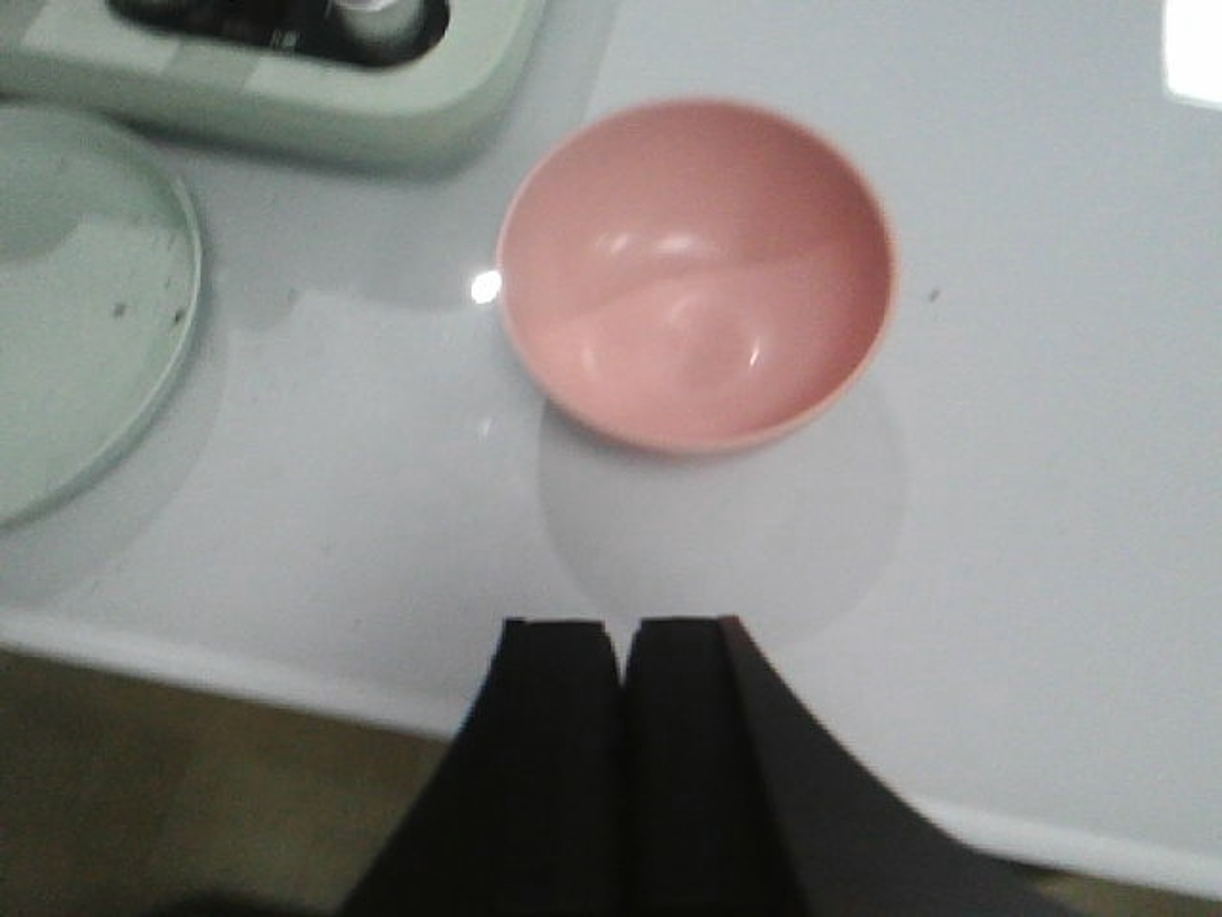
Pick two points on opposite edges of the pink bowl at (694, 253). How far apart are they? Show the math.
True size ~ 13.2 cm
Opposite edges: (503, 277), (890, 277)
Size in the image = 890 - 503 = 387 px
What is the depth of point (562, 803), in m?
0.076
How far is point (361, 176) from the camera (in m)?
0.405
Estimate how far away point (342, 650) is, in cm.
32.3
